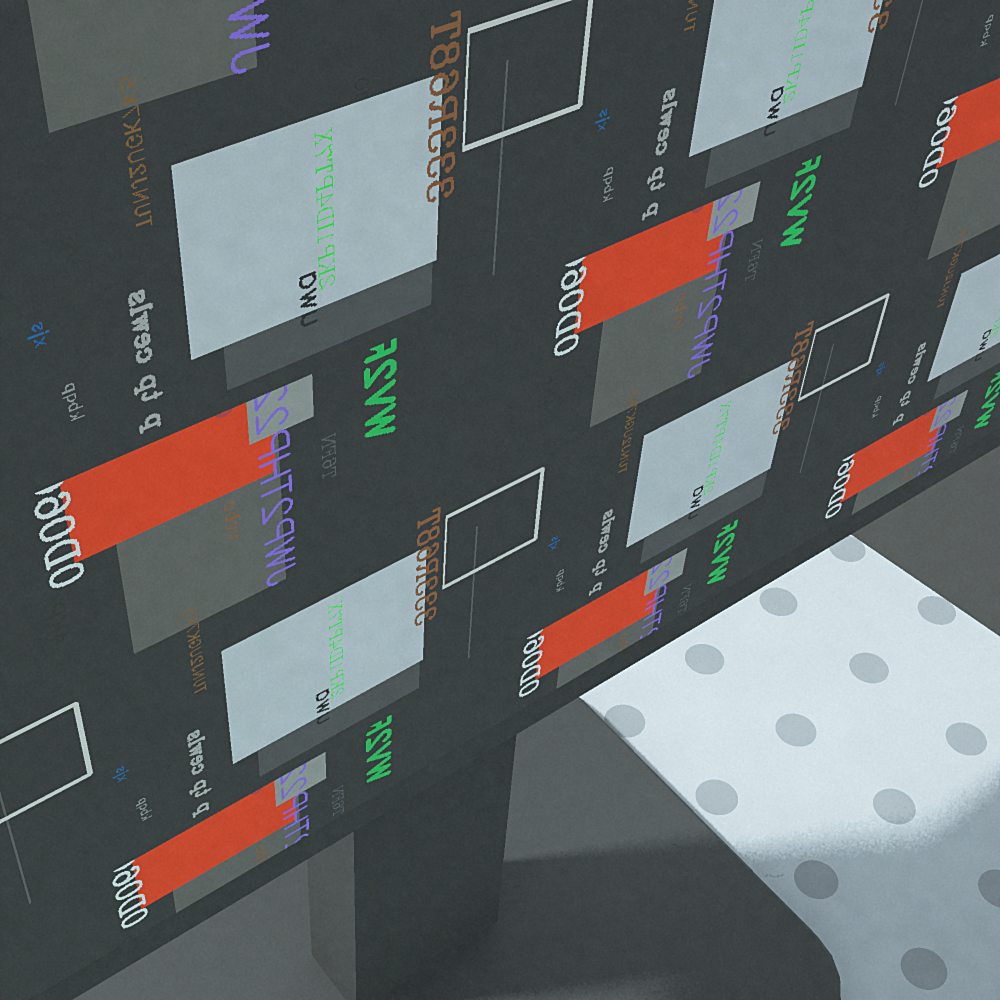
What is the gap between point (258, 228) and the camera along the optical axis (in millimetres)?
262

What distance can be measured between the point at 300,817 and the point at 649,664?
0.832 ft

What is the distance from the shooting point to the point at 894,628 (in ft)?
2.075

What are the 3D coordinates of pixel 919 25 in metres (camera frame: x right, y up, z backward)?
(0.091, 0.103, -0.347)

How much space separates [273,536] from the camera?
1.023 feet

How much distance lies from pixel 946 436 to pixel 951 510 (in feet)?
3.927

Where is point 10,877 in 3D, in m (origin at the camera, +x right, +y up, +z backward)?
(-0.099, -0.076, -0.324)

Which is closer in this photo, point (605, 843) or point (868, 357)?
point (868, 357)

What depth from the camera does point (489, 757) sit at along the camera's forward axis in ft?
1.466

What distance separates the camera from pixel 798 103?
33.6 centimetres

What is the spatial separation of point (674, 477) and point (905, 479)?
0.398 ft

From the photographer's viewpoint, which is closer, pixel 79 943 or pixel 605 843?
pixel 79 943

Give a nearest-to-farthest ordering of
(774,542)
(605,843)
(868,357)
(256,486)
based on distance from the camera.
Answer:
(256,486), (868,357), (774,542), (605,843)

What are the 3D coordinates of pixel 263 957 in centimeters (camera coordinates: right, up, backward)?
(-7.5, -14.4, -50.5)

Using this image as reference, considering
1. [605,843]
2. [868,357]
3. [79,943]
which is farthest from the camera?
[605,843]

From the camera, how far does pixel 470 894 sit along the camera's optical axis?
19.43 inches

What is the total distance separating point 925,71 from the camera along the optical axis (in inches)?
14.16

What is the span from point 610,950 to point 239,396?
294 mm

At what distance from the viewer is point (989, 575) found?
62.08 inches

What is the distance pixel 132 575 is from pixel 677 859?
0.297 m

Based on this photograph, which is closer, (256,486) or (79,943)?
(256,486)

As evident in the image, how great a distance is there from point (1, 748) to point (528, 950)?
25.6cm

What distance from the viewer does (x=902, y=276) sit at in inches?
16.15
